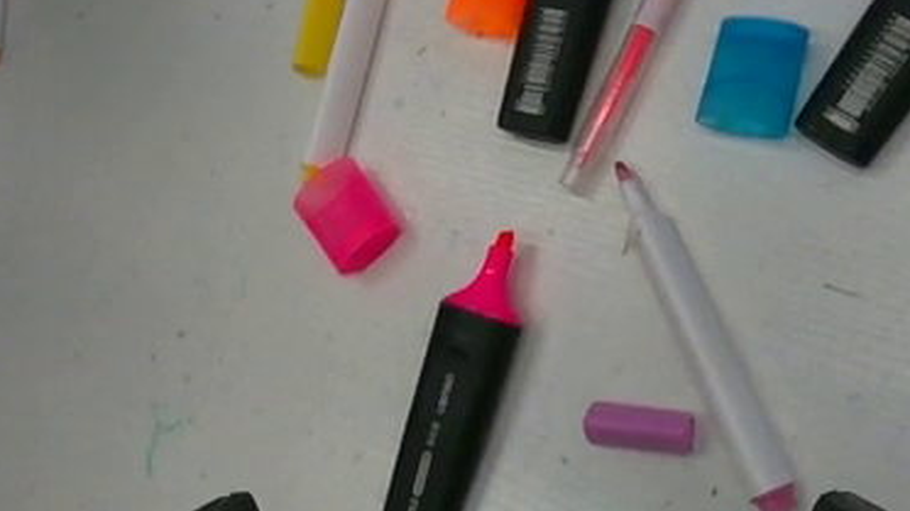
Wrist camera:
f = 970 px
- If you faced the camera, which of your ears, right or left, would be nearer to the lilac cap located at 612,424?
- Left.
- With y measured upward from the image's bottom edge, is the y of the pink cap located at 353,221 greater than the y of the orange plastic cap located at 488,1?
- No.
- Suppose the lilac cap located at 612,424 gets bumped leftward in the photo. Does that move it toward the centre?
- Yes.
